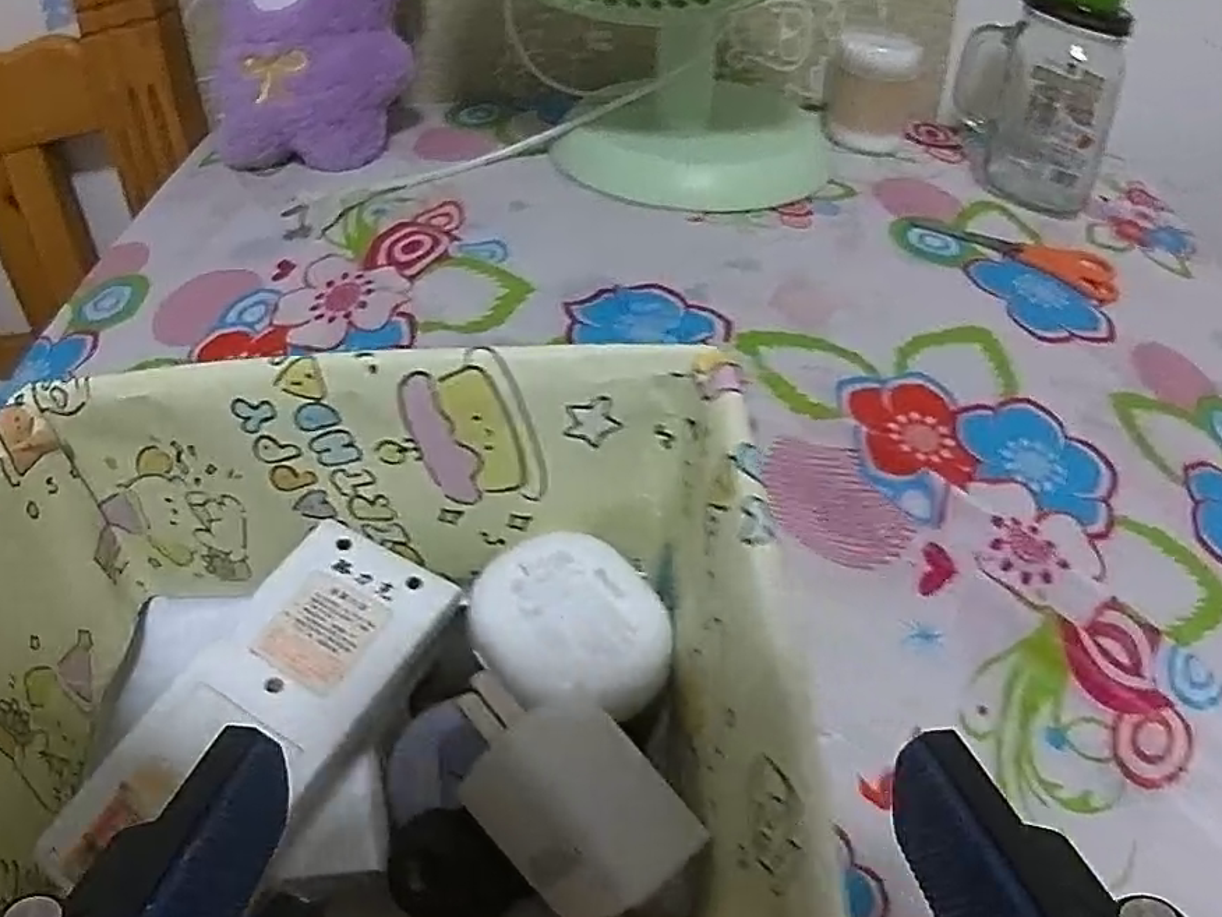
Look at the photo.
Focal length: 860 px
<question>At which pixel can you see a pale yellow cartoon-print basket, and how far away, in mm?</question>
<answer>(774, 669), 143 mm</answer>
